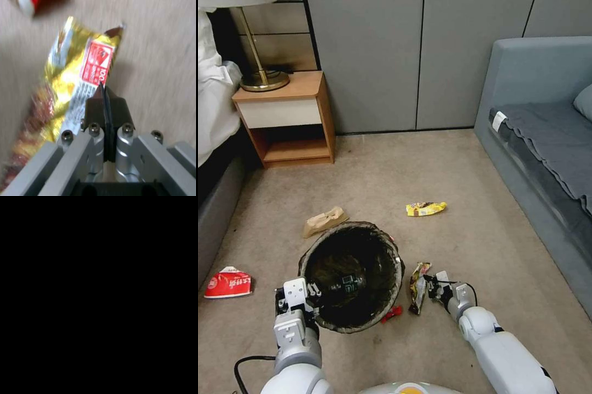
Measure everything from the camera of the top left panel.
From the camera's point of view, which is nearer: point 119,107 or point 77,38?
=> point 119,107
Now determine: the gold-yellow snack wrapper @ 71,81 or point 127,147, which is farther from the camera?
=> the gold-yellow snack wrapper @ 71,81
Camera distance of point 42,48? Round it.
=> 21 centimetres
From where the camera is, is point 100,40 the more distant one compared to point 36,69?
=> no
